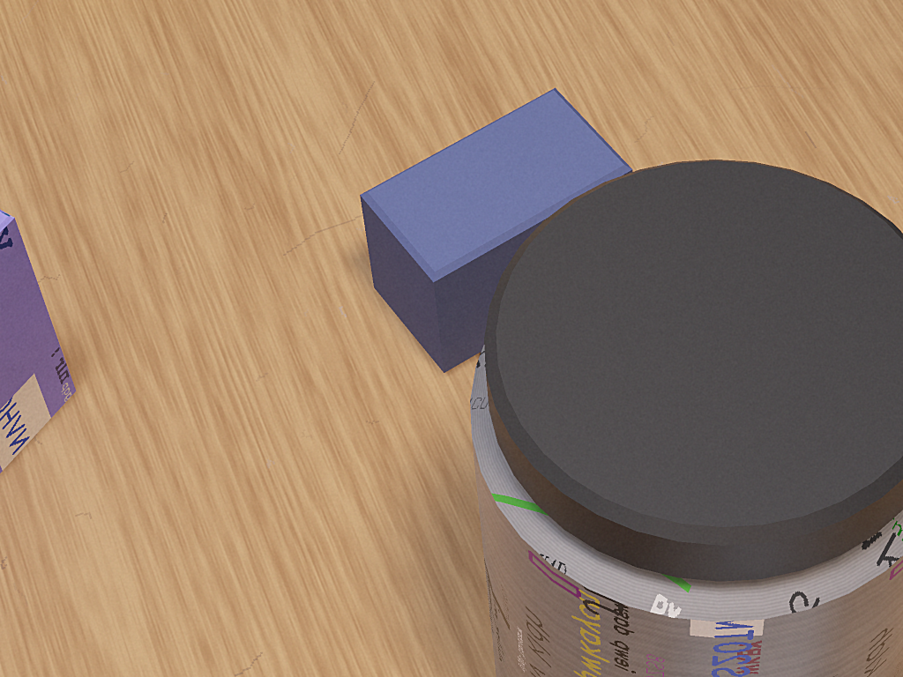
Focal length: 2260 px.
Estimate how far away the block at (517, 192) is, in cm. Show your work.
Real size ≈ 6.0 cm
Edges: (385, 301), (595, 130)
Apparent size = sqrt((595 - 385)^2 + (301 - 130)^2) = 271 px
Depth = focal length * real size / apparent size = 2260 * 6.0 / 271 = 50.0 cm
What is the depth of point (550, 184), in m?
0.48
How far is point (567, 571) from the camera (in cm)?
35.7
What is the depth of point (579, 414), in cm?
35.1
